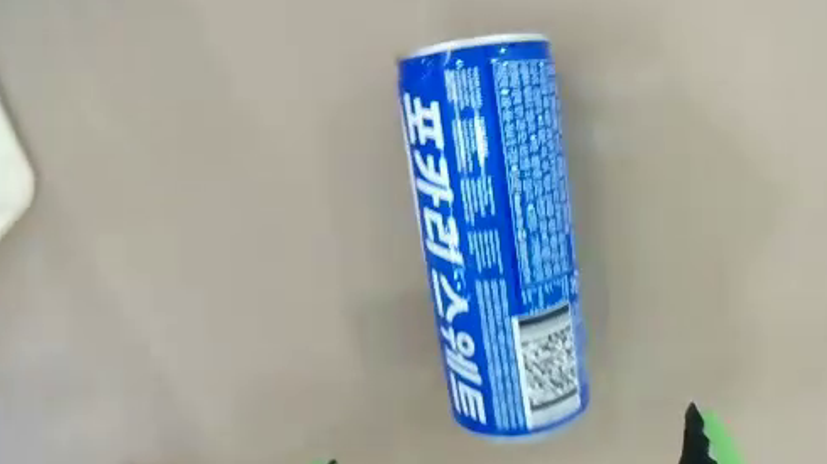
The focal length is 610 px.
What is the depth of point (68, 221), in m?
0.240
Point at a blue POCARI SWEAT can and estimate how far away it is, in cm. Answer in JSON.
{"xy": [480, 102], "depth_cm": 17.4}
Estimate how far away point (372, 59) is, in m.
0.216
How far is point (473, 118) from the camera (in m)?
0.175
